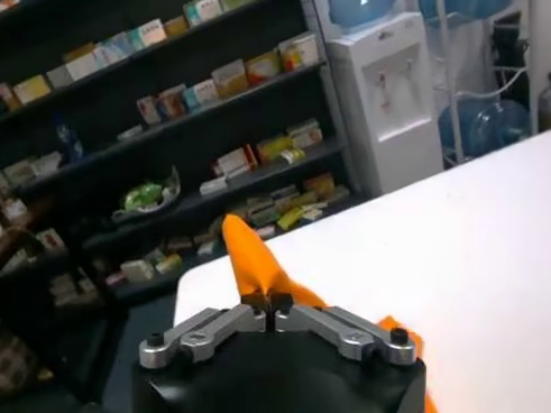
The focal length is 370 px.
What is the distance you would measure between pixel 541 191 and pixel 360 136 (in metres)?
1.188

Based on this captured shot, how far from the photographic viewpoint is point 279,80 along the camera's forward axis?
151.9cm

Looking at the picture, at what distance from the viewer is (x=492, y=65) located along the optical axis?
73.43 inches

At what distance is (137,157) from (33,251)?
0.764 meters

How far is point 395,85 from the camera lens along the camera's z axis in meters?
1.527

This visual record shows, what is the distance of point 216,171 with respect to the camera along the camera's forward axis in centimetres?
181.0

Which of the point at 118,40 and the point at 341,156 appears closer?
the point at 118,40

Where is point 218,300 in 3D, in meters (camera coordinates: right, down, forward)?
(-0.089, 0.145, 0.566)

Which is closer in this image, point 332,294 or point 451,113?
point 332,294

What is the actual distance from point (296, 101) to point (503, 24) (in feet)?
3.096

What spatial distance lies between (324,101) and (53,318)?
72.28 inches

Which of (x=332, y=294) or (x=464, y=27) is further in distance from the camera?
(x=464, y=27)

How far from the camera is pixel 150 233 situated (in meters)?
1.979

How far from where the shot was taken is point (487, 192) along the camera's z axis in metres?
0.566

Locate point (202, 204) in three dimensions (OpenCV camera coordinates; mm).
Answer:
(-339, -7, 1689)

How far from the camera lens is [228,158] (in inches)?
70.17

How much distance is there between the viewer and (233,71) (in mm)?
1634
